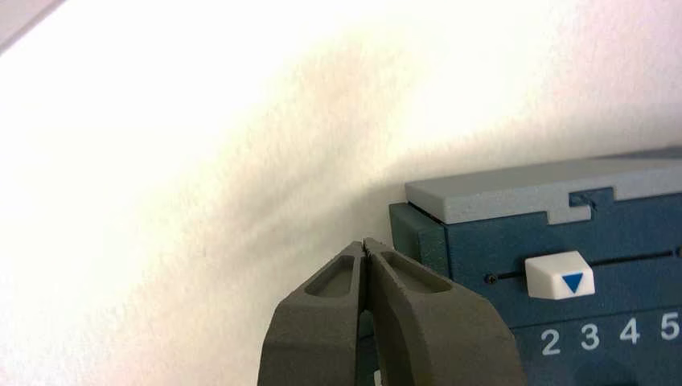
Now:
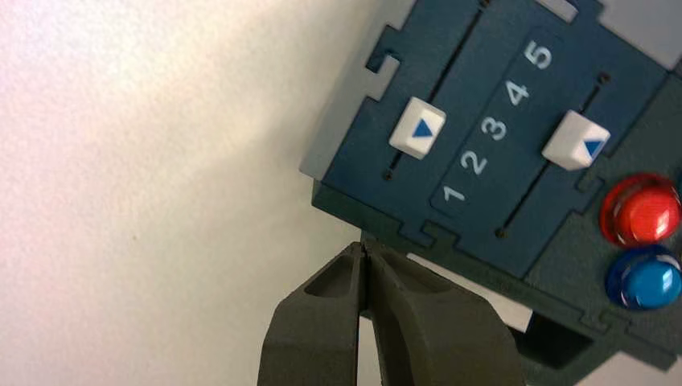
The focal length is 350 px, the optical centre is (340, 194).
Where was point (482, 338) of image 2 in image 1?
on the gripper
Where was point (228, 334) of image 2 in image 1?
out of view
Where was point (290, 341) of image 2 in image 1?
on the gripper
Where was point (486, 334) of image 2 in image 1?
on the gripper
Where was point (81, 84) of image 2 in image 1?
out of view
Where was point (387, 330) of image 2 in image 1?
on the gripper
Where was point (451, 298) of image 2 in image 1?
on the gripper
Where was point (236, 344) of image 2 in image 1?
out of view
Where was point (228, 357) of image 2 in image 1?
out of view
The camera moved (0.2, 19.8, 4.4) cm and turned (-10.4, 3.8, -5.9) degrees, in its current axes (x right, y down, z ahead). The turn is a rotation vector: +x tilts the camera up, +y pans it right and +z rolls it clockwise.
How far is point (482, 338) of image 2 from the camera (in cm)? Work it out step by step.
In image 1: it moves with the camera, so can't triangulate
Estimated depth ≈ 7.0 cm
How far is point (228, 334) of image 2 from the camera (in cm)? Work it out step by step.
In image 1: out of view, so can't triangulate
Estimated depth ≈ 25.3 cm
